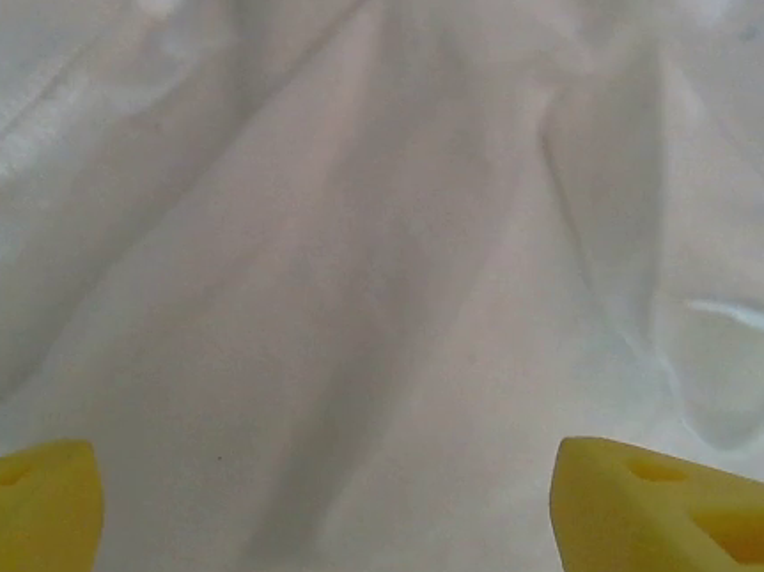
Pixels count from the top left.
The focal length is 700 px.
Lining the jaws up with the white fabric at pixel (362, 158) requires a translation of 8 mm right and 17 mm up.
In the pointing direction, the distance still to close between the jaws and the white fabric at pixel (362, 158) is 73 mm.
